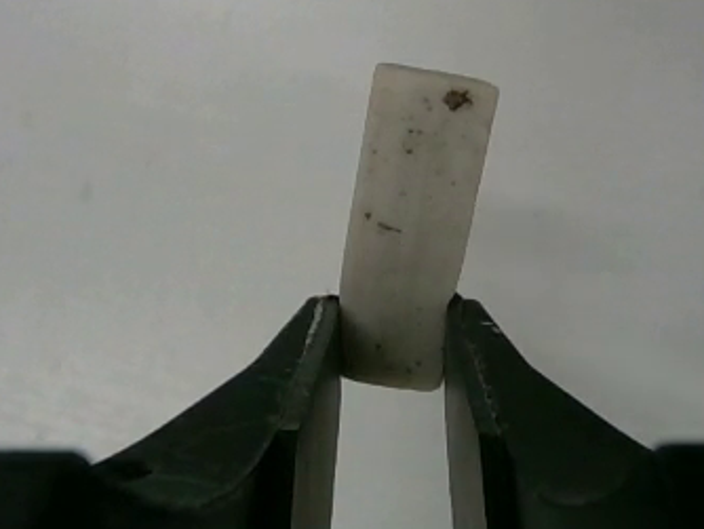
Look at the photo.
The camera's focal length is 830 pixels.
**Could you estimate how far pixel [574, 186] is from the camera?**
Estimated at 0.223 metres.

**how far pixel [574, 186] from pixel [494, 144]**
I get 0.025 metres.

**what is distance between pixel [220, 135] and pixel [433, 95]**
They're about 0.111 metres apart.

